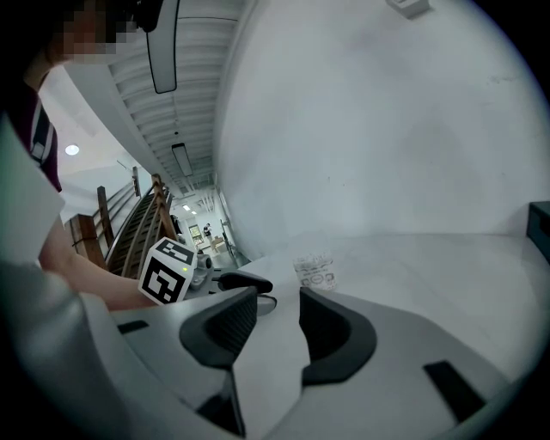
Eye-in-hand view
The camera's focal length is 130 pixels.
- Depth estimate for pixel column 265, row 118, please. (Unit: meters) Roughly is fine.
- 0.62 m
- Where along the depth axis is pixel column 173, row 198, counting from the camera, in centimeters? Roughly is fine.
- 298 cm
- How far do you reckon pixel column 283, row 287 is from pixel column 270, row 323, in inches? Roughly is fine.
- 4 in
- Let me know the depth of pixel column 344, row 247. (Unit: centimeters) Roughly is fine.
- 36 cm
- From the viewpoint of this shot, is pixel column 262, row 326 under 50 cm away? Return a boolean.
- true
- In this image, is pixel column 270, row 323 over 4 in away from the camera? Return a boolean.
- true
